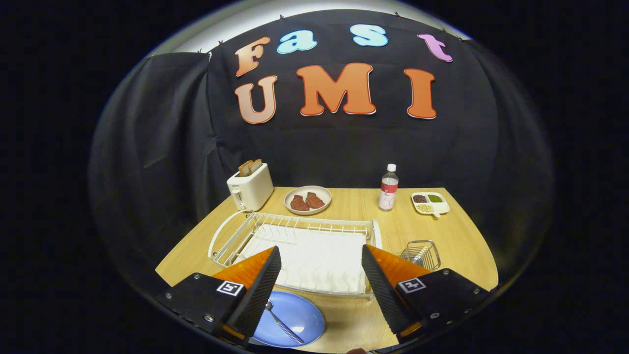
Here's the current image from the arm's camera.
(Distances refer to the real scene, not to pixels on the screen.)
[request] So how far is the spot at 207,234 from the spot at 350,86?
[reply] Somewhere around 942 mm.
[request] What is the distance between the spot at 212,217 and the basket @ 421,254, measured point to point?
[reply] Straight line: 810 mm.
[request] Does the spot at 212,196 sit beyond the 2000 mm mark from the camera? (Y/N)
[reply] N
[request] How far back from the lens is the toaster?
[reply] Depth: 581 mm.
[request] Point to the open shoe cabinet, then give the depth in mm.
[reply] I can't see the open shoe cabinet here.
